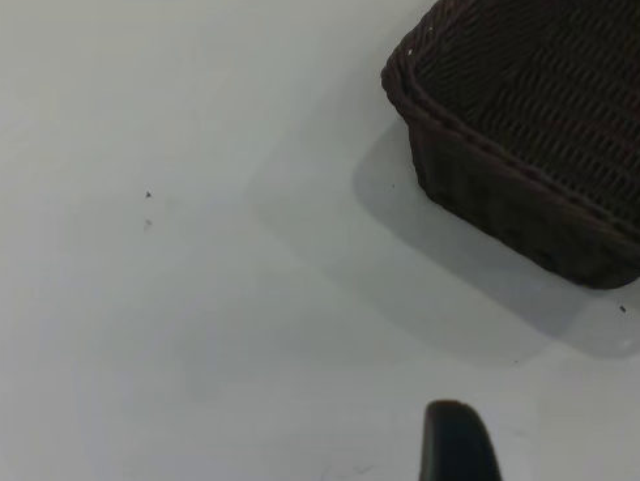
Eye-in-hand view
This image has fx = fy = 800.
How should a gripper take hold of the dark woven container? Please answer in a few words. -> Grasp its rim gently but securely.
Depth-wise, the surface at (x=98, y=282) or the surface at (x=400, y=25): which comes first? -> the surface at (x=98, y=282)
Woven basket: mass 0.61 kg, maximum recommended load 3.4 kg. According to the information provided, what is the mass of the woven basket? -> The mass of the woven basket is 0.61 kg.
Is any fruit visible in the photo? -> No, none is visible.
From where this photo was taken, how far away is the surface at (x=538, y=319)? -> around 18.3 inches
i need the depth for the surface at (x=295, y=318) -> around 18.3 inches
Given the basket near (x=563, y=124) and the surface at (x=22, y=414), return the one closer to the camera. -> the surface at (x=22, y=414)
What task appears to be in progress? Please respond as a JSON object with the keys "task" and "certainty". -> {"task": "possibly picking up or placing something in a dark woven basket", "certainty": "low"}
